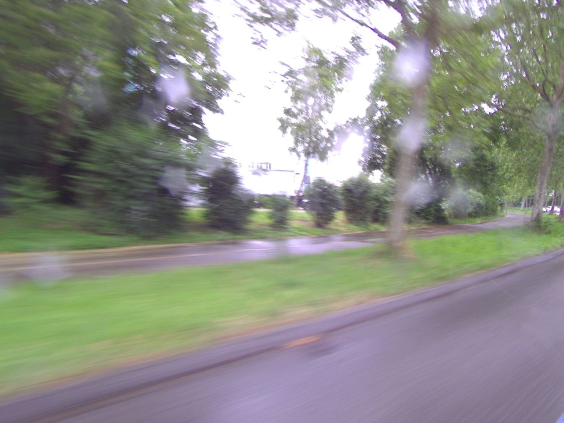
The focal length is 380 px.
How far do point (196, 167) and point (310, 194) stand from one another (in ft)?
20.3

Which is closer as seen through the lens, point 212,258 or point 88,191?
point 212,258

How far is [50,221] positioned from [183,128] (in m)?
10.8

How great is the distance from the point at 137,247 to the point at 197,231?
2215 mm

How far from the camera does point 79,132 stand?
1624 cm

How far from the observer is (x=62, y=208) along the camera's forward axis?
14.9 metres

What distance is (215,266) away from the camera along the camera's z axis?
8003 mm

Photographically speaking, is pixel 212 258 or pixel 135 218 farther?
pixel 135 218

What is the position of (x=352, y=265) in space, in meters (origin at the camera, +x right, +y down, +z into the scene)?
(1.57, 1.18, 8.60)

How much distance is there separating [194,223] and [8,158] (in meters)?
6.32

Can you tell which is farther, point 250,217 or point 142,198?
point 250,217

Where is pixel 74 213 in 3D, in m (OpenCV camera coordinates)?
(-7.45, 0.05, 13.78)

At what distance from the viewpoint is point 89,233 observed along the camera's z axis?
11.4 metres

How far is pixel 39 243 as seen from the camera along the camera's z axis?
9734 millimetres

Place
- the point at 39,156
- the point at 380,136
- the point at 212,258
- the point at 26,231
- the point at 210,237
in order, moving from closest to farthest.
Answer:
the point at 212,258 < the point at 26,231 < the point at 210,237 < the point at 39,156 < the point at 380,136

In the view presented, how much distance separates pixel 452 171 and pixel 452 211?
7.37 m

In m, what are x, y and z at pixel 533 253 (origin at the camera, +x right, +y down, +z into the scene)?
(7.60, 1.21, 11.55)

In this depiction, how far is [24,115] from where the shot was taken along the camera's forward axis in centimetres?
1290

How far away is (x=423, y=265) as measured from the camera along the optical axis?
28.3 ft

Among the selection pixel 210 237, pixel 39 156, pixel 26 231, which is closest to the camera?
pixel 26 231

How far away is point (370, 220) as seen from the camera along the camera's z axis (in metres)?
22.0

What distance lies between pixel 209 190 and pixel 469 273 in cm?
988

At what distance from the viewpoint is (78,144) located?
1657 centimetres
